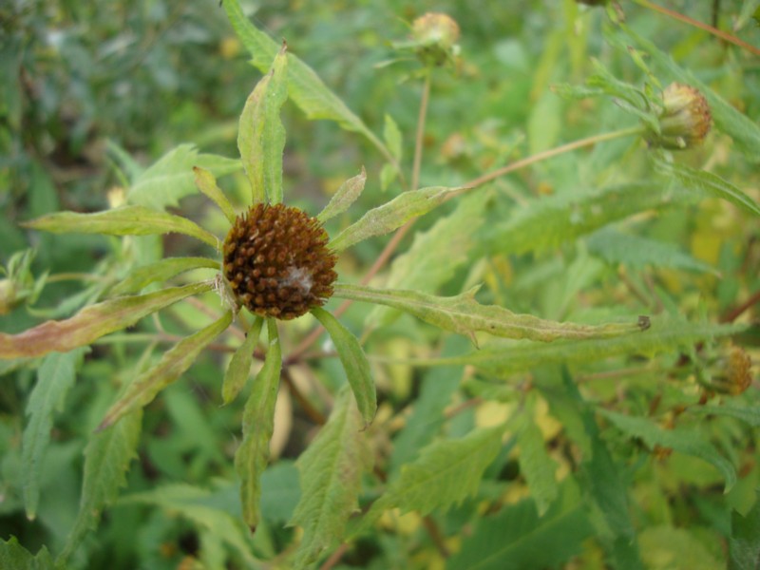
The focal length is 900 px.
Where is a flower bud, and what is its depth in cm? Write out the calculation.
Position in the image: (682, 118)
Opposite edges: (673, 149), (692, 86)
Size in pixels = √((692 − 673)² + (149 − 86)²) = 66 px
Physical size ≈ 1.1 cm
Depth = focal length × physical size / size in pixels = 900 × 1.1 / 66 = 15.0 cm
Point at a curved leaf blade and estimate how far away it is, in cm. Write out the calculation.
Position in the image: (122, 223)
Opposite edges: (23, 223), (218, 240)
Size in pixels = √((218 − 23)² + (240 − 223)²) = 196 px
Physical size ≈ 2.7 cm
Depth = focal length × physical size / size in pixels = 900 × 2.7 / 196 = 12.4 cm
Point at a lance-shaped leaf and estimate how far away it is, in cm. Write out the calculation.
Position in the image: (480, 315)
Opposite edges: (334, 293), (648, 327)
Size in pixels = √((648 − 334)² + (327 − 293)²) = 316 px
Physical size ≈ 4.5 cm
Depth = focal length × physical size / size in pixels = 900 × 4.5 / 316 = 12.8 cm
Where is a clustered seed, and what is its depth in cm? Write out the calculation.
Position in the image: (278, 261)
Opposite edges: (242, 214), (313, 307)
Size in pixels = √((313 − 242)² + (307 − 214)²) = 117 px
Physical size ≈ 1.7 cm
Depth = focal length × physical size / size in pixels = 900 × 1.7 / 117 = 13.1 cm
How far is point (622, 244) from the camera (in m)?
0.189
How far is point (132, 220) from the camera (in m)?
0.127
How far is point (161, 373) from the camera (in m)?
0.122
